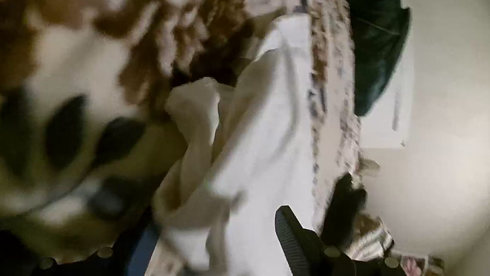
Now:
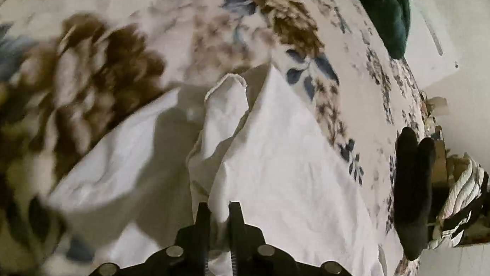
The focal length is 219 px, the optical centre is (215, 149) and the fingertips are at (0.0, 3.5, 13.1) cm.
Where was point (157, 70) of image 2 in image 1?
[247, 33]
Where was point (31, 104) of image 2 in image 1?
out of view
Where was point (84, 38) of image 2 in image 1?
out of view
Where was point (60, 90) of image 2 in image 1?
out of view
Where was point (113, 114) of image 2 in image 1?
[203, 46]
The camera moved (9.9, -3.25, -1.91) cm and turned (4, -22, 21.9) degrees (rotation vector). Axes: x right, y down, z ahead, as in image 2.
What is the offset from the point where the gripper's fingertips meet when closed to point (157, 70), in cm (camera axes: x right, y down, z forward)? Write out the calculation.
Match in image 1: (247, 33)
Lens distortion: noticeable, but triangulation still works here
Corrected for the turn = (247, 33) rotated by (-4, 22, -21.9) degrees = (288, 22)
Disparity in x = 288 - 157 = 131 px
Pixels from centre = 288 - 215 = 73 px
Depth = (focal length * move right - pixels from centre * move ahead) / disparity = (219 * 9.9 - 73 * (-1.91)) / 131 = (2168.1 - (-139.43)) / 131 = 2307.53 / 131 = 17.6 cm
Right of the camera: about -5.0 cm
Down from the camera: about -6.9 cm
From the fingertips = (right, down, depth) - fingertips = (-5.0, -6.9, 17.6) - (0.0, 3.5, 13.1) = (-5.0, -10.4, 4.5) cm
Would the fingertips close on that exact spot? no
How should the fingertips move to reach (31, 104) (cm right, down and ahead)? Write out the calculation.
Match in image 1: out of view, so can't triangulate
Estimated depth: about 12.1 cm
Right of the camera: about -14.2 cm
Down from the camera: about -3.5 cm
From the fingertips = (right, down, depth) - fingertips = (-14.2, -3.5, 12.1) - (0.0, 3.5, 13.1) = (-14.2, -7.0, -1.0) cm
Would the fingertips close on that exact spot? no
